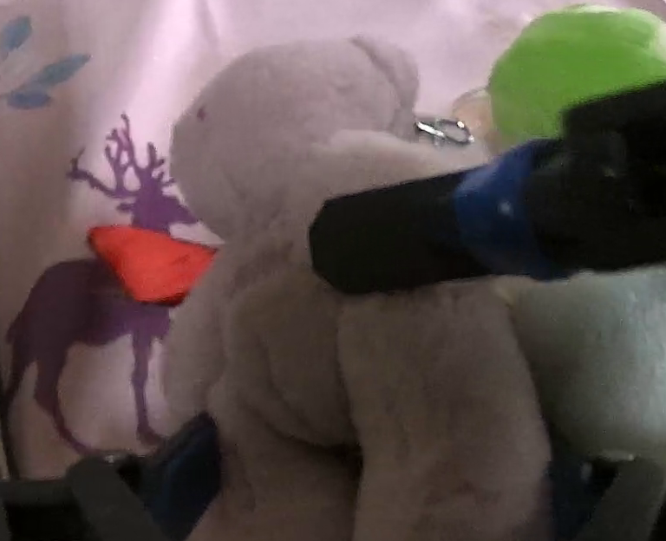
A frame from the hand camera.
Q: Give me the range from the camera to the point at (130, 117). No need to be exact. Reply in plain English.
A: Measured from the camera, the point at (130, 117) is 22 cm away.
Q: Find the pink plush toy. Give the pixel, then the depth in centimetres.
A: (277, 298), 13 cm
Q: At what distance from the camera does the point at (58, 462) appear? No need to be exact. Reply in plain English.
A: Judging by eye, the point at (58, 462) is 16 cm from the camera.
